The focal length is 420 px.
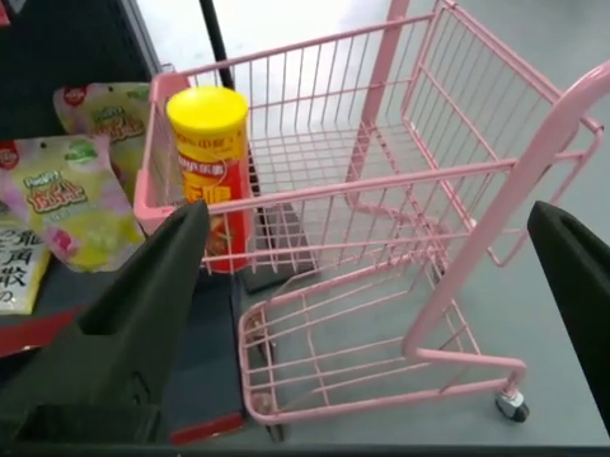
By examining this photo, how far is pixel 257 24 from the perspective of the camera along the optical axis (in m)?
2.44

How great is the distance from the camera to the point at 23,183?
56.5 cm

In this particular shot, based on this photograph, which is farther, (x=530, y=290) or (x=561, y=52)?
(x=561, y=52)

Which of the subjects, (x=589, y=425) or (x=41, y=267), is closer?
(x=41, y=267)

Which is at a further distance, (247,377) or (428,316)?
(247,377)

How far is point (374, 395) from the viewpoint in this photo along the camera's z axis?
3.261ft

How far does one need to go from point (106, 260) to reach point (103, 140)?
0.19m

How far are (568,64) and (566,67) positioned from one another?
50mm

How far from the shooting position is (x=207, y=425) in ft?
2.91

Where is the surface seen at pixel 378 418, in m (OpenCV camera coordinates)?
(0.175, 0.455, 0.984)

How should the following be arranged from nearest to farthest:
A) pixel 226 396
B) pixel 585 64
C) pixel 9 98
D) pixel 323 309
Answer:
pixel 9 98 → pixel 226 396 → pixel 323 309 → pixel 585 64

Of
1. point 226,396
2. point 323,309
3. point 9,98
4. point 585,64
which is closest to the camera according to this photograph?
point 9,98

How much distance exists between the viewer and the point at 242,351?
954 mm

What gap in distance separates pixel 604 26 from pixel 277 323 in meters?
2.62

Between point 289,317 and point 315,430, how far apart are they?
0.28 m

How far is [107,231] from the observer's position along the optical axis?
23.96 inches

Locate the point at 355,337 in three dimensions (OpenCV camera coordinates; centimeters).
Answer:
(13.4, 29.1, 110.5)

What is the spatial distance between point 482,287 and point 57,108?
42.76 inches

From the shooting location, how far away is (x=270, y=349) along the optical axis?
1057 millimetres

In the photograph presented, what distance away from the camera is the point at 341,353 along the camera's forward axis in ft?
3.47

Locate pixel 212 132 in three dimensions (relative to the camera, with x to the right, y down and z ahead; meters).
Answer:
(-0.076, -0.080, 0.353)

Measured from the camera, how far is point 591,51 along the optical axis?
84.58 inches

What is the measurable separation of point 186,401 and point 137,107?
2.016ft
